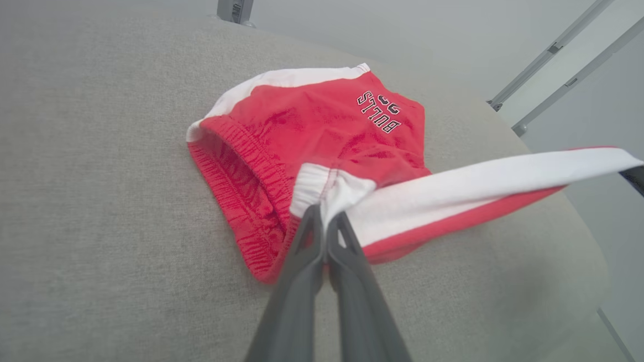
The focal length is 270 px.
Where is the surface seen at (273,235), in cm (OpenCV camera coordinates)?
(-3.2, 3.7, 18.3)

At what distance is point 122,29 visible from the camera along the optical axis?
269 mm

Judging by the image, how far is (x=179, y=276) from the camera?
163mm

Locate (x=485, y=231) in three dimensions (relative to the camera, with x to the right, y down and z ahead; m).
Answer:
(0.196, 0.061, 0.316)

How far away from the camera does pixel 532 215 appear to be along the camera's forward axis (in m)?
0.386

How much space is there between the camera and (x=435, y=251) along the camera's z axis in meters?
0.263

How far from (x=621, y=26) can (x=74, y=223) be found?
50.31 inches

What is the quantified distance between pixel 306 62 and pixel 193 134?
0.223 metres

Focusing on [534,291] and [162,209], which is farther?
[534,291]

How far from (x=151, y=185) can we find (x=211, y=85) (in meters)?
0.123

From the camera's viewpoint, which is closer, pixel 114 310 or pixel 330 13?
pixel 114 310

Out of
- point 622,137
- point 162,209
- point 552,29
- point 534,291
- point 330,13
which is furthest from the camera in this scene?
point 552,29

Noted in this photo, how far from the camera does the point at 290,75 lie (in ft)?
0.971

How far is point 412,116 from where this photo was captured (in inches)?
14.20

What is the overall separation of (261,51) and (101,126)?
0.209 m

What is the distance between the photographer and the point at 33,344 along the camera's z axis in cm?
12.1

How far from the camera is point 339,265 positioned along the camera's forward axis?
0.252 ft

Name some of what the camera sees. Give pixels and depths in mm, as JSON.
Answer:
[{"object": "garment", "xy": [318, 121], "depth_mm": 256}]
